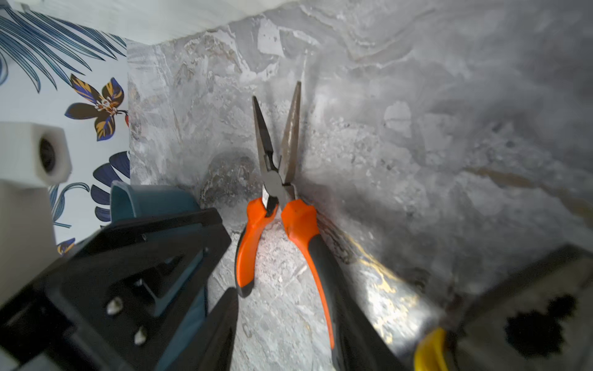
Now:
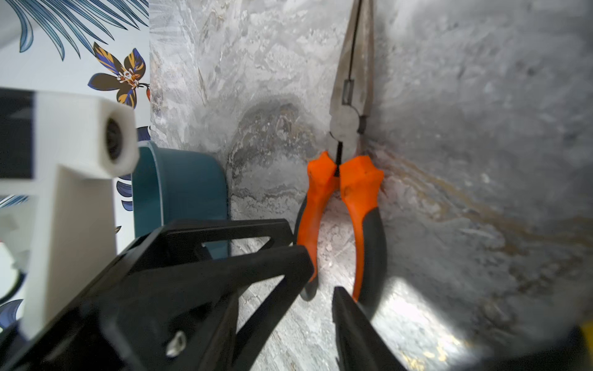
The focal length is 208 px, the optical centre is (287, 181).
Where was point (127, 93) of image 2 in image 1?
[105, 120]
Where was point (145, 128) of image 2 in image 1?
[125, 153]
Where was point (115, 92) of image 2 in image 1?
[93, 120]
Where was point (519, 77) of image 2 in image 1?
[383, 170]
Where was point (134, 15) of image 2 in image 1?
[111, 47]
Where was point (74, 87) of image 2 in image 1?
[50, 116]
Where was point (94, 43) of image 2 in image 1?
[71, 74]
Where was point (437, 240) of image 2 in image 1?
[347, 277]
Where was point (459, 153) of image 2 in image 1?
[355, 216]
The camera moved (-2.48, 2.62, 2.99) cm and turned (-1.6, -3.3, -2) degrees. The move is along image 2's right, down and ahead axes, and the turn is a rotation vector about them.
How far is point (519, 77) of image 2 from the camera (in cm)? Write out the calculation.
In image 1: (383, 170)
Lens distortion: small, but non-square pixels can throw off triangulation
Depth ≈ 7.0 cm
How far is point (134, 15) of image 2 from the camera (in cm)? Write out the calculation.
In image 1: (111, 47)
Lens distortion: small, but non-square pixels can throw off triangulation
Depth ≈ 44.8 cm
